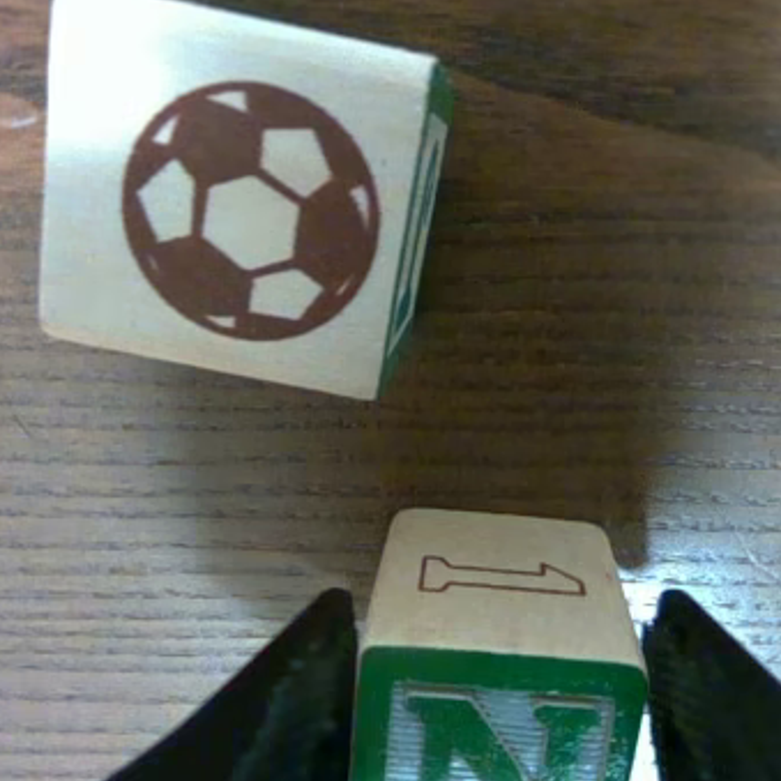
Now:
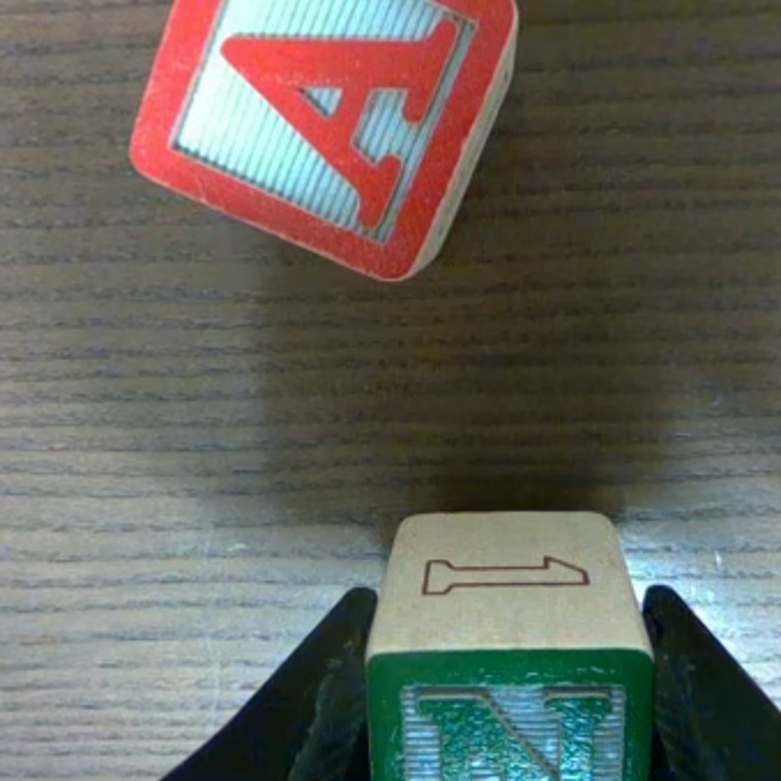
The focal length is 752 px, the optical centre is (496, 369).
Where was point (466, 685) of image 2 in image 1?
moved
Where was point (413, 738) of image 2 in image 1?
moved
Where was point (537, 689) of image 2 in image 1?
moved
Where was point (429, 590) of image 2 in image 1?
moved
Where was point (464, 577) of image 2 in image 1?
moved
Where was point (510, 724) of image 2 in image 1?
moved
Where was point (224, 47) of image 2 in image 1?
out of view
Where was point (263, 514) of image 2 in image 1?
out of view
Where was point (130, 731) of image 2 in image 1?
out of view
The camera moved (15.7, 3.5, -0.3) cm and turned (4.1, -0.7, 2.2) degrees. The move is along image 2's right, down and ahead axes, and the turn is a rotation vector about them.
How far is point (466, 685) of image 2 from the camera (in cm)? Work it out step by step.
Same point in image 1: it moved, so can't triangulate
Estimated depth ≈ 7.6 cm
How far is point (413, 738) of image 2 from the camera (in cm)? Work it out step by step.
Same point in image 1: it moved, so can't triangulate
Estimated depth ≈ 7.8 cm
